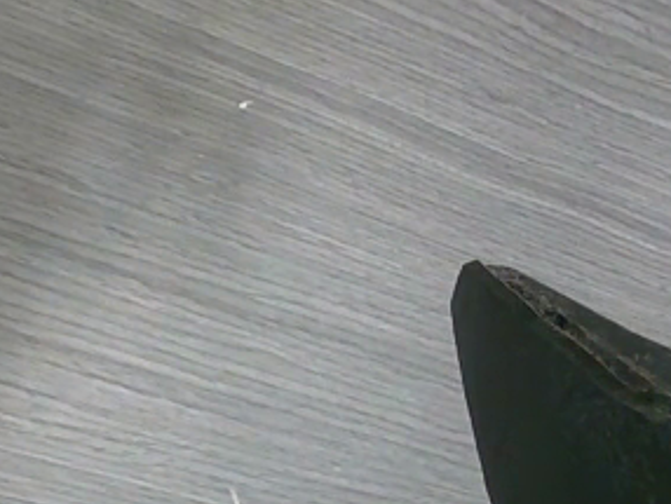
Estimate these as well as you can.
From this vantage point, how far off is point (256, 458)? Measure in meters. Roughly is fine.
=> 0.28 m.
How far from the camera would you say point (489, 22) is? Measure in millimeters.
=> 272 mm.
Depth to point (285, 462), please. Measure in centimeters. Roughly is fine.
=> 28 cm.
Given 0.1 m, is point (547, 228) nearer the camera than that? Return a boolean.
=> False
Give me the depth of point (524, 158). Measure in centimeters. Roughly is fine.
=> 29 cm.
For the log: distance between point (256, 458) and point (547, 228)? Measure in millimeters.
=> 113 mm.
